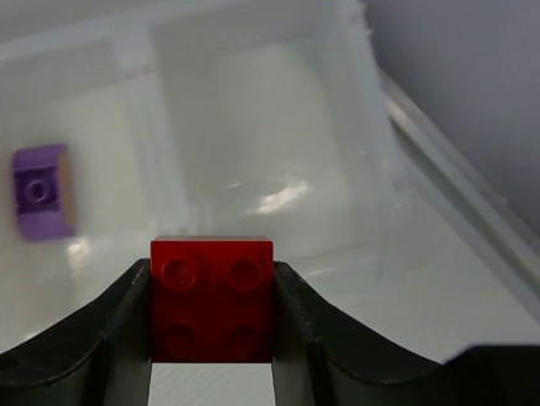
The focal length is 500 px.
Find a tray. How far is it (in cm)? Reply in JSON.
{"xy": [368, 154], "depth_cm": 26.8}
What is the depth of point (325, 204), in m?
0.328
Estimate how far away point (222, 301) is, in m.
0.130
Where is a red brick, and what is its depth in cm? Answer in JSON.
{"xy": [212, 297], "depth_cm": 13.0}
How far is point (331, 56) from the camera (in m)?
0.299
